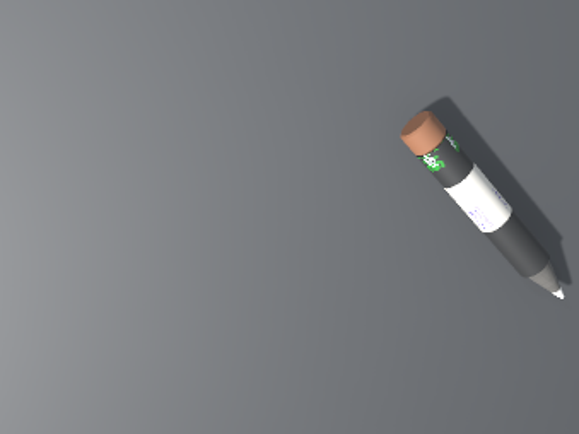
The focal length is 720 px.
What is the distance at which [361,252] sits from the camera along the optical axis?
12.56 inches

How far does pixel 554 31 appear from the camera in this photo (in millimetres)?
299

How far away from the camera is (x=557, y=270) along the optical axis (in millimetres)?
334

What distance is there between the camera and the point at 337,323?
1.077ft

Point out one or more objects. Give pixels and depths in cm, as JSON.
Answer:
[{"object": "marker", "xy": [479, 199], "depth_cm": 30.0}]

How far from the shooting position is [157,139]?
0.29 meters

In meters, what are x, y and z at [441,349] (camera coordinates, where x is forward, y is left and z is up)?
(0.339, -0.074, -0.064)

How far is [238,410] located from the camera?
33.6cm

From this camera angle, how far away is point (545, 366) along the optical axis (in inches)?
13.78

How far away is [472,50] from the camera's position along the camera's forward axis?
0.977 ft
